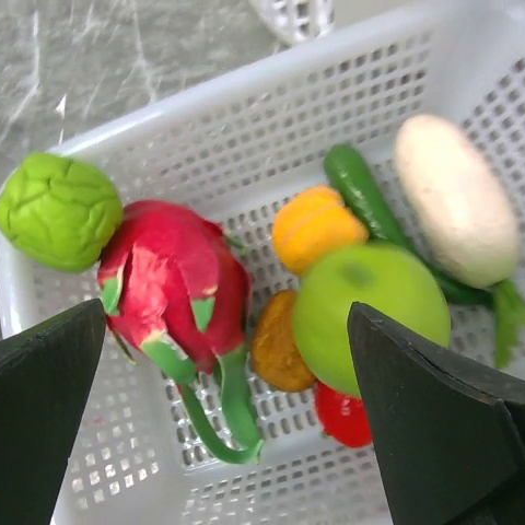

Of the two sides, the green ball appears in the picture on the left.
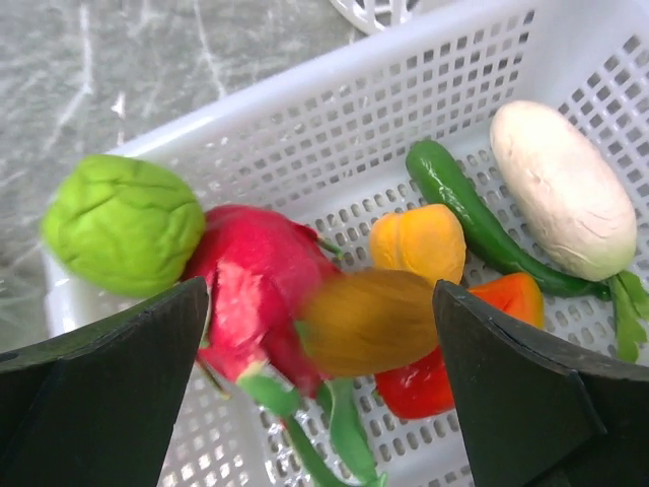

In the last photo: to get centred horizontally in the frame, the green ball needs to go right.
